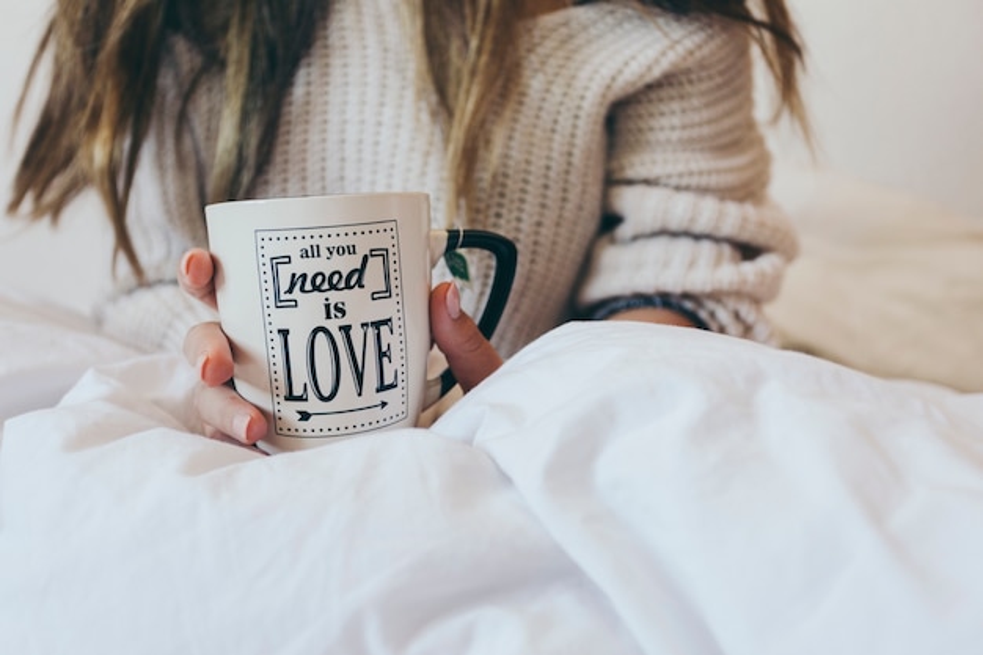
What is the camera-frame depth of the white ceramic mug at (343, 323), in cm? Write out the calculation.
Edges: (211, 251), (518, 251)
True span parallel to the image plane ~ 13.2 cm
Span in pixels = 518 - 211 = 307 px
Focal length ~ 800 px
Depth = focal length * true span / span in pixels = 800 * 13.2 / 307 = 34.4 cm
